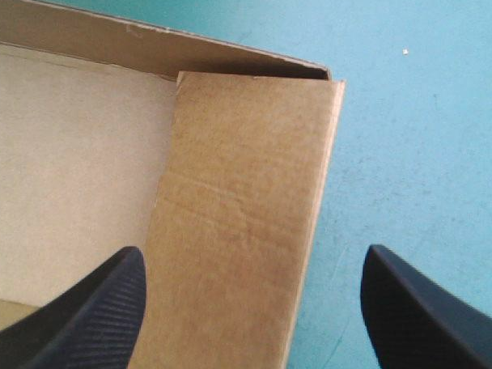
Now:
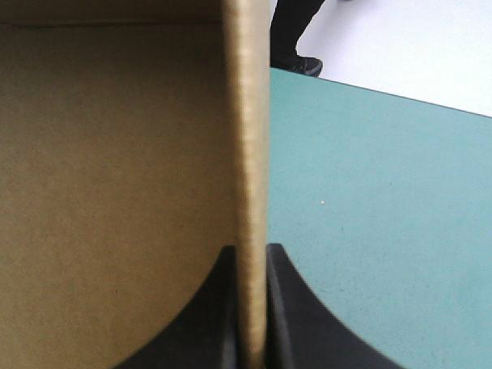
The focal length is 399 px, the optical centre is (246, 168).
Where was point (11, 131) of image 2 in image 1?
out of view
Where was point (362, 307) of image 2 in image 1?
[456, 218]
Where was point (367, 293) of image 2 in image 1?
[466, 197]
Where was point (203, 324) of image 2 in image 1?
on the gripper
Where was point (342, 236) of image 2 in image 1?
[434, 109]
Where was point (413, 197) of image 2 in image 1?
out of view
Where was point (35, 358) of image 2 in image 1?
out of view
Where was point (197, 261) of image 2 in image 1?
out of view
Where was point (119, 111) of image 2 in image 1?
out of view
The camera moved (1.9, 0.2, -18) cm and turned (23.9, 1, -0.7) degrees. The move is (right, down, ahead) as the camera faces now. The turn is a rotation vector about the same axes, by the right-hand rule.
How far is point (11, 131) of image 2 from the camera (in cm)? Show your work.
Same point in image 1: out of view, so can't triangulate
Estimated depth ≈ 18.0 cm
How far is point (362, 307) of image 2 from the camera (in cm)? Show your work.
Same point in image 1: (456, 218)
Lens distortion: small
Corrected for the turn = (456, 218) rotated by (-23.9, -1, 0.7) degrees = (478, 410)
Shift in x = 478 - 362 = 116 px
Pixels from centre = 478 - 246 = 232 px
Depth = (focal length · move right - pixels from centre · move ahead) / shift = (399 · 1.9 - 232 · (-18)) / 116 = (758.1 - (-4176)) / 116 = 4934.1 / 116 = 42.5 cm
